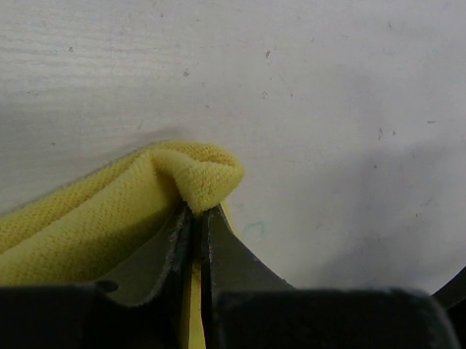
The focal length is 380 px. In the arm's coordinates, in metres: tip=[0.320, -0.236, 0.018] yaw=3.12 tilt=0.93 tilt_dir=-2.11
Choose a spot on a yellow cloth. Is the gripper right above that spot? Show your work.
Yellow cloth: at (71, 236)
Where the gripper would land: (187, 202)
Error right in the picture ≈ -0.048 m
Error up in the picture ≈ -0.003 m
Picture right, in the arm's axes = (cos(yaw), sin(yaw)) = (cos(3.12), sin(3.12)) = (-1.000, 0.022)
Picture up, in the arm's axes = (-sin(yaw), cos(yaw)) = (-0.022, -1.000)
Move = error right × picture right + error up × picture up = -0.048 × (-1.000, 0.022) + (-0.003) × (-0.022, -1.000) = (0.048, 0.002) m
New position = tip + move = (0.320, -0.236) + (0.048, 0.002) = (0.368, -0.234) m
Length of the move = √(0.048² + 0.002²) = 0.048 m
Lined up (within 0.02 m)? 0.048 ≥ 0.02, so no
